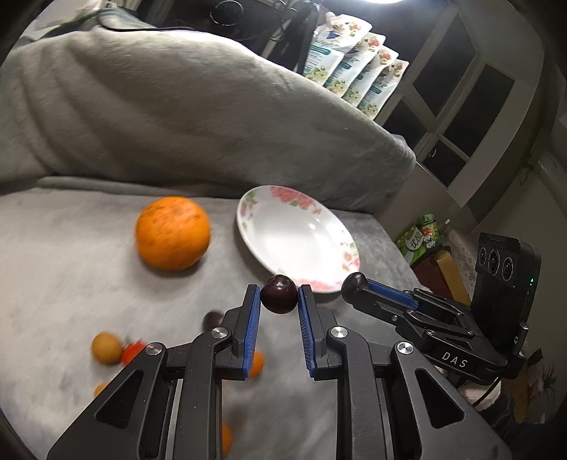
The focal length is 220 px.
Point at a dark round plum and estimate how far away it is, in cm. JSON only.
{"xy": [279, 294], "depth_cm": 11.7}
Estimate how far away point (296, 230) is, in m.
0.319
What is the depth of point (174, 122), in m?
0.185
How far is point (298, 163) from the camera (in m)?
0.307
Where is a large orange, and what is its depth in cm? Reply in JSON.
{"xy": [173, 233], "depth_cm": 16.2}
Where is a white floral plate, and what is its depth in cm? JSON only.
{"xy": [284, 230], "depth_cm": 30.6}
